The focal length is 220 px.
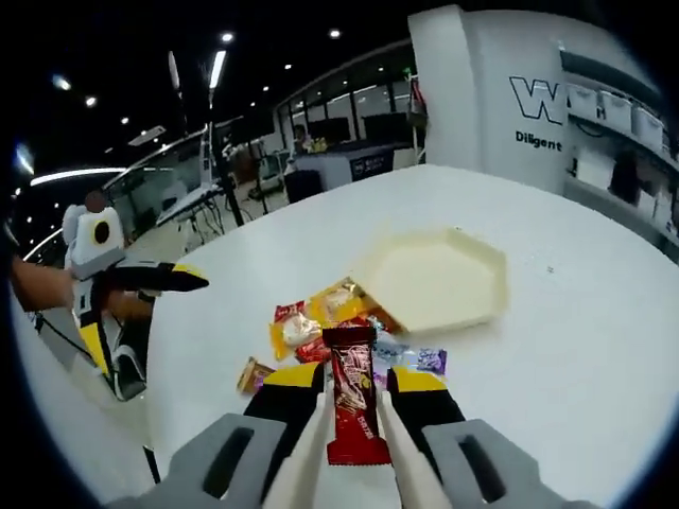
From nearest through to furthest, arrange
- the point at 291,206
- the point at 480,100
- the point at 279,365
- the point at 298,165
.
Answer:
the point at 279,365 < the point at 291,206 < the point at 480,100 < the point at 298,165

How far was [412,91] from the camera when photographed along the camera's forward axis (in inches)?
74.11

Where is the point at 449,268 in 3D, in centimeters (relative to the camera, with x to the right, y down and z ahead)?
(14.3, 0.6, 30.9)

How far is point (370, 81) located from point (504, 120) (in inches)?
99.54

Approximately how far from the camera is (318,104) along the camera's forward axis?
13.363 feet

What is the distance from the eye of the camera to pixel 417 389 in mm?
80

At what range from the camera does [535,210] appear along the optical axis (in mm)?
453

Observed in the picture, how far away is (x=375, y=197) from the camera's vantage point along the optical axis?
63.2 centimetres

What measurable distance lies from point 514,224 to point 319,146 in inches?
99.95

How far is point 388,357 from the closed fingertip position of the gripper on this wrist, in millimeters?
86

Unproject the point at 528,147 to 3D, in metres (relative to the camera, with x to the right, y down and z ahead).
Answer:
(1.818, -1.208, 1.532)

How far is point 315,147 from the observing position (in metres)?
2.42

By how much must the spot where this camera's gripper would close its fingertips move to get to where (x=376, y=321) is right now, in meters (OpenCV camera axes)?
(0.015, 0.009, 0.119)

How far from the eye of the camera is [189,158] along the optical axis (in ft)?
11.89

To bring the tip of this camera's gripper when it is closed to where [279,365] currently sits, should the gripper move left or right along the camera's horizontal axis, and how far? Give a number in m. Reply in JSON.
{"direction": "left", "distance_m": 0.093}

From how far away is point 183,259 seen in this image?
520mm

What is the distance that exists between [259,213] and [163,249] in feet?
5.95

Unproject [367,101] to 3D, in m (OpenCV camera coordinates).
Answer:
(0.274, -2.948, 3.249)

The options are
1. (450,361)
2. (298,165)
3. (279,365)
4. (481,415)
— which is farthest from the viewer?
(298,165)

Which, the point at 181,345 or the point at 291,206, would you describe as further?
the point at 291,206

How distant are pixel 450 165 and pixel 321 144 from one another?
1.53 meters

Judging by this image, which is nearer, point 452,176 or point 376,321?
point 376,321

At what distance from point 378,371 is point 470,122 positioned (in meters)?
2.50

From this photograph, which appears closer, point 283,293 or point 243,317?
point 243,317

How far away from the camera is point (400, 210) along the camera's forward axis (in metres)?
0.53

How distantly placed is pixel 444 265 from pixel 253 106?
5.99m

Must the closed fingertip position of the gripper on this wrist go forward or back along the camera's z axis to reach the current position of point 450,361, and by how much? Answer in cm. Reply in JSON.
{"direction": "forward", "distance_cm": 6.9}
